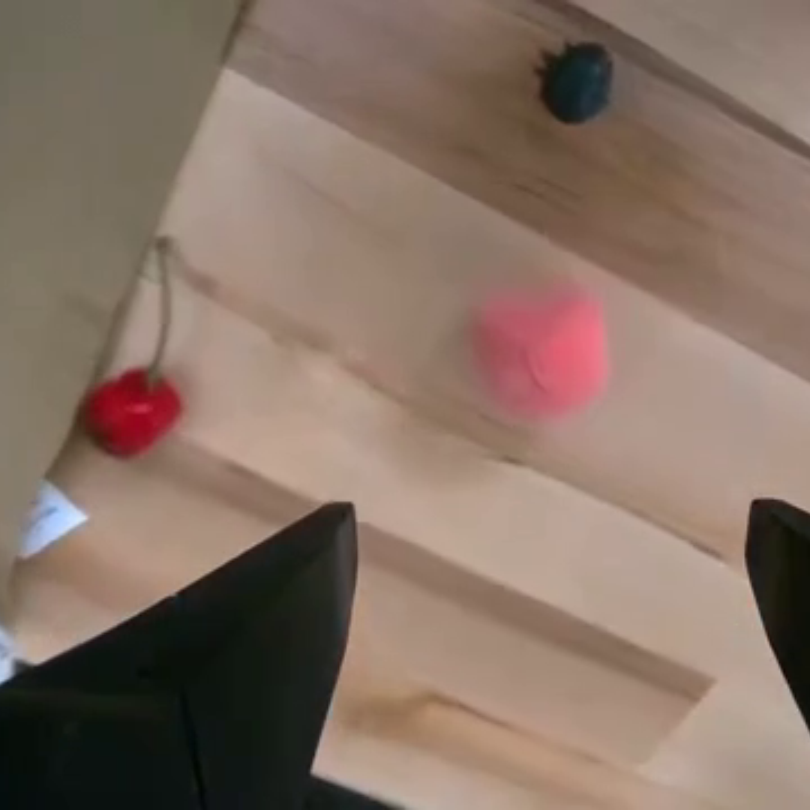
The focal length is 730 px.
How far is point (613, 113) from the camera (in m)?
0.156
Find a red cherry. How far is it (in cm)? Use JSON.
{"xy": [133, 403], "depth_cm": 16.9}
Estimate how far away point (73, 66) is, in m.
0.154
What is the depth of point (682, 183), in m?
0.161
